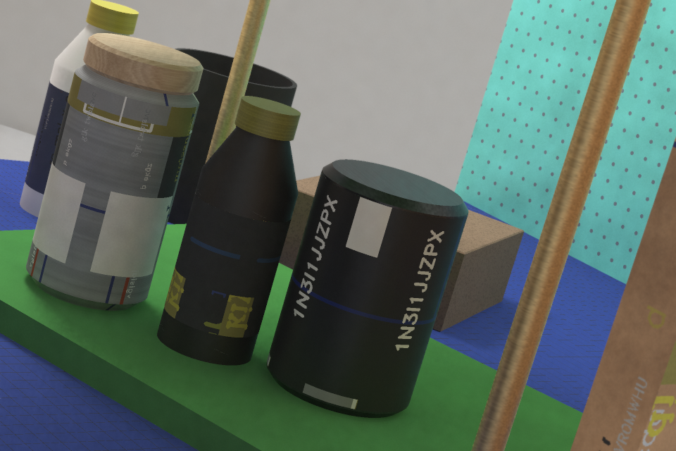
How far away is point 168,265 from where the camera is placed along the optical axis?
99.1cm

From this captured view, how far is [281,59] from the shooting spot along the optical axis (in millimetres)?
4517

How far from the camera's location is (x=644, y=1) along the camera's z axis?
0.642 m

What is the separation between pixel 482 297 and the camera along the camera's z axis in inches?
44.67

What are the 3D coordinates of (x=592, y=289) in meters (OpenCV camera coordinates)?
(0.191, 0.048, 1.300)

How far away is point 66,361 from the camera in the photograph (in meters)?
0.826

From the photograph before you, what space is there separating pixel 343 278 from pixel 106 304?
0.134m

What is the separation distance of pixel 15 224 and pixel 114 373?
257mm

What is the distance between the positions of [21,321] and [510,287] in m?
0.480

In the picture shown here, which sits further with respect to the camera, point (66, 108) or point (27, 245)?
point (27, 245)

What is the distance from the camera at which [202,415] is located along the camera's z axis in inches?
30.63

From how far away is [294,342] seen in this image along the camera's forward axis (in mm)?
833

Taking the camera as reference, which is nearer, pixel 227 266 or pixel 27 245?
pixel 227 266

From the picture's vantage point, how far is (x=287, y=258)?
1.107 metres

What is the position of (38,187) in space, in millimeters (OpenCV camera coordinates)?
(-184, -24, 1065)

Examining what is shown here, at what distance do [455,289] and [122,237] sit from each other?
0.902 feet

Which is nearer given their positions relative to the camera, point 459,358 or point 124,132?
point 124,132
